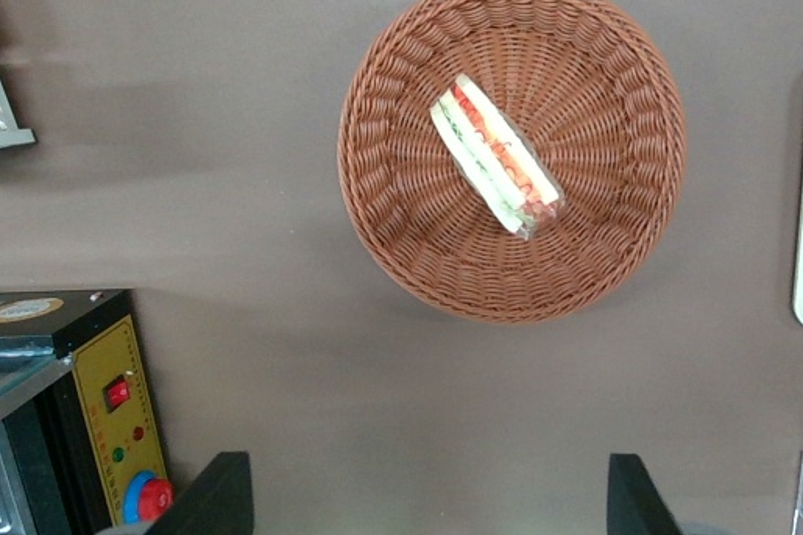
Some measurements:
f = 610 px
Compute the lateral displacement of the basket seen at (560,58) from the center of the fingertips. Answer in m.
Roughly 0.08 m right.
What's the distance from my viewpoint to the basket seen at (560,58), in m?
Depth: 0.52 m.
